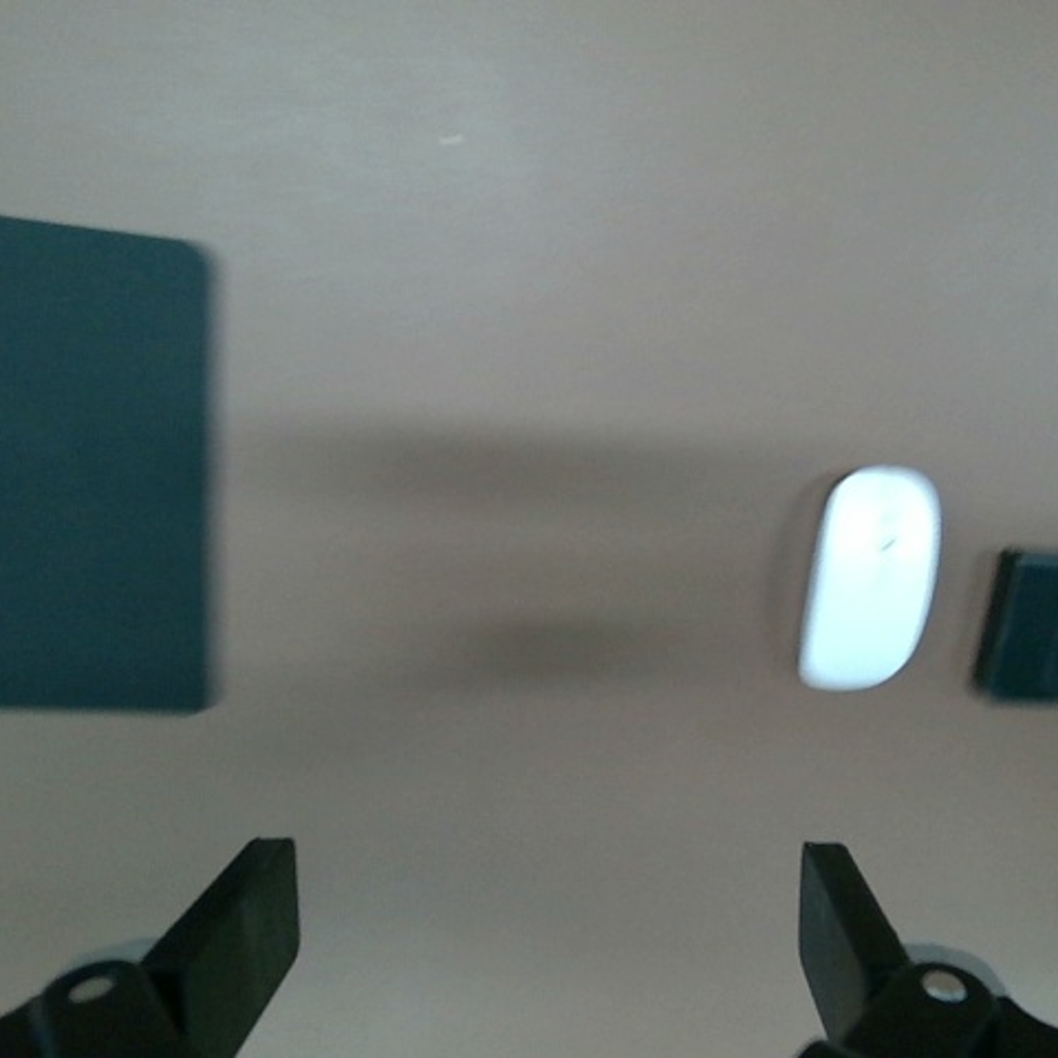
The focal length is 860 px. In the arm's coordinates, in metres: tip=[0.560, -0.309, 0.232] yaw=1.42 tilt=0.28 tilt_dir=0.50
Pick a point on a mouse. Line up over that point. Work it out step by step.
Mouse: pixel (869, 580)
Where the gripper would land: (487, 514)
Offset right in the image ≈ 0.183 m
Offset up in the image ≈ -0.042 m
Image right, in the arm's axes = (cos(yaw), sin(yaw)) = (cos(1.42), sin(1.42)) = (0.150, 0.989)
Image up, in the arm's axes = (-sin(yaw), cos(yaw)) = (-0.989, 0.150)
Move = offset right * image right + offset up * image up = 0.183 * (0.150, 0.989) + (-0.042) * (-0.989, 0.150) = (0.069, 0.175) m
New position = tip + move = (0.560, -0.309) + (0.069, 0.175) = (0.629, -0.134) m
Distance to move = sqrt(0.069^2 + 0.175^2) = 0.188 m
Lined up before the move (within 0.02 m)? 0.188 >= 0.02, so no
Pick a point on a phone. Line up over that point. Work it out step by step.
Phone: pixel (1054, 627)
Where the gripper would land: (487, 514)
Offset right in the image ≈ 0.295 m
Offset up in the image ≈ -0.080 m
Image right, in the arm's axes = (cos(yaw), sin(yaw)) = (cos(1.42), sin(1.42)) = (0.150, 0.989)
Image up, in the arm's axes = (-sin(yaw), cos(yaw)) = (-0.989, 0.150)
Move = offset right * image right + offset up * image up = 0.295 * (0.150, 0.989) + (-0.080) * (-0.989, 0.150) = (0.123, 0.280) m
New position = tip + move = (0.560, -0.309) + (0.123, 0.280) = (0.683, -0.029) m
Distance to move = sqrt(0.123^2 + 0.280^2) = 0.306 m
Lined up before the move (within 0.02 m)? 0.306 >= 0.02, so no
